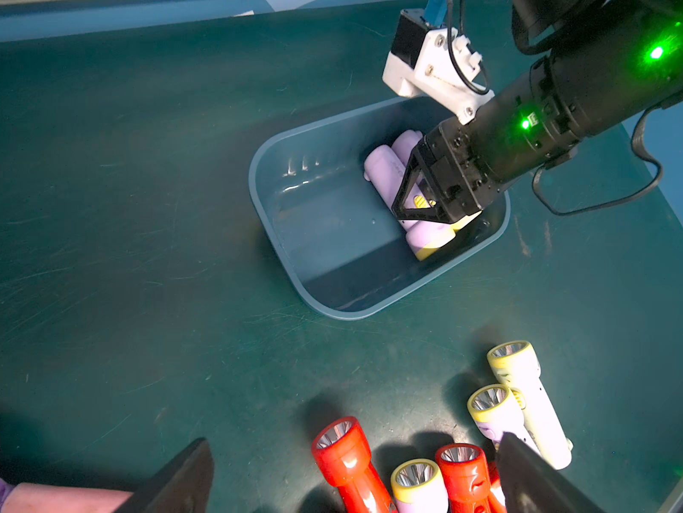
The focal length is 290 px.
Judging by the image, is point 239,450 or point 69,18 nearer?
point 239,450

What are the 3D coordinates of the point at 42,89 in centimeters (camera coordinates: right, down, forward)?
(-27.2, -14.2, 28.2)

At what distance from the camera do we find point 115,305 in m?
0.247

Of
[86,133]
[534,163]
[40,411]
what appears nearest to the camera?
[534,163]

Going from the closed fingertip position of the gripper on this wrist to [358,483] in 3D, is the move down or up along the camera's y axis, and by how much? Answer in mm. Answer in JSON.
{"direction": "down", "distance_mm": 113}

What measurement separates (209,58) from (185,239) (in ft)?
0.636

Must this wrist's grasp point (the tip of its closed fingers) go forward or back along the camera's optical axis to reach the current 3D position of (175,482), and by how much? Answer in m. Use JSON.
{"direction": "back", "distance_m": 0.024}

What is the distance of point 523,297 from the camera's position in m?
0.347

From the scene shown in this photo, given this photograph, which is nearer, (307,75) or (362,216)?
(362,216)

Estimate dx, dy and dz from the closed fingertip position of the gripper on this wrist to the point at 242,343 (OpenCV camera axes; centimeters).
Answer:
(-9.4, 1.9, 16.8)

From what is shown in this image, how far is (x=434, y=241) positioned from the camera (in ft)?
0.931

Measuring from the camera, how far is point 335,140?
291mm

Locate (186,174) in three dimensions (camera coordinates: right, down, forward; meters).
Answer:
(-0.150, -0.074, 0.290)

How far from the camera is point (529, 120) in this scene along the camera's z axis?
0.177 meters

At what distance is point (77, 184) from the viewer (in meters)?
0.266

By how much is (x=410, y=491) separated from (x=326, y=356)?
125 mm

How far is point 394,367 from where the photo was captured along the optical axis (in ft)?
0.942

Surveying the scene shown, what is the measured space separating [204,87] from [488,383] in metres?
0.431

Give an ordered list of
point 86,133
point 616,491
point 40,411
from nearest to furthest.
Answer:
point 40,411 → point 86,133 → point 616,491

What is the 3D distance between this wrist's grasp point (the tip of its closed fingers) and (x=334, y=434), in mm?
166

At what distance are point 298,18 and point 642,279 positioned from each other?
58.8 cm

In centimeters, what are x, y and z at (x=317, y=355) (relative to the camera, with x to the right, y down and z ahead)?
(-2.3, 8.9, 27.3)

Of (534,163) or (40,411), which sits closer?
(534,163)

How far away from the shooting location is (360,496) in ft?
0.708

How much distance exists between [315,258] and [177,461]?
224mm

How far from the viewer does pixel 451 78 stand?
219 millimetres

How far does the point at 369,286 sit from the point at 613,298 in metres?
0.363
